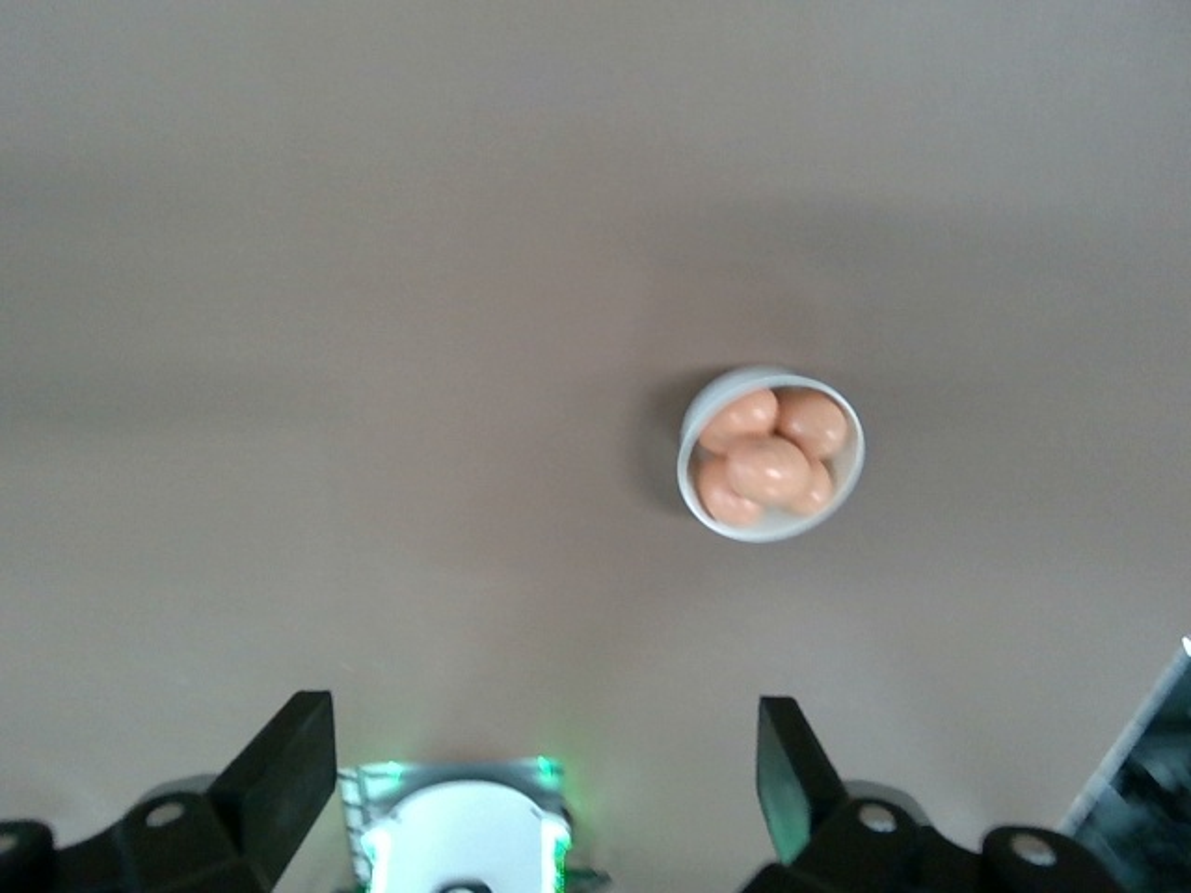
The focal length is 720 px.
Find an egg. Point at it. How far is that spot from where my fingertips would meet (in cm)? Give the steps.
Where the fingertips would meet: pixel (552, 711), depth ~ 16.4 cm
Egg: pixel (750, 417), depth ~ 44.1 cm
Forward = object depth - fingertip depth = 44.1 - 16.4 = 27.7 cm
Right of the fingertips ~ 10.3 cm
Down from the fingertips ~ -7.9 cm
Distance = sqrt(forward**2 + right**2 + down**2) = sqrt(27.7**2 + 10.3**2 + (-7.9)**2) = 30.6 cm
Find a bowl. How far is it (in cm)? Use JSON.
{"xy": [778, 525], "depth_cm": 49.0}
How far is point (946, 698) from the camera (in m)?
0.657
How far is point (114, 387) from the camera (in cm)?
43.4
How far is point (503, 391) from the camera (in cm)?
46.3
